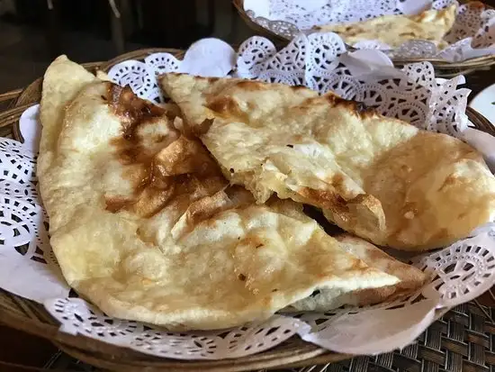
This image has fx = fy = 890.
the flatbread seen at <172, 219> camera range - 46.8 centimeters
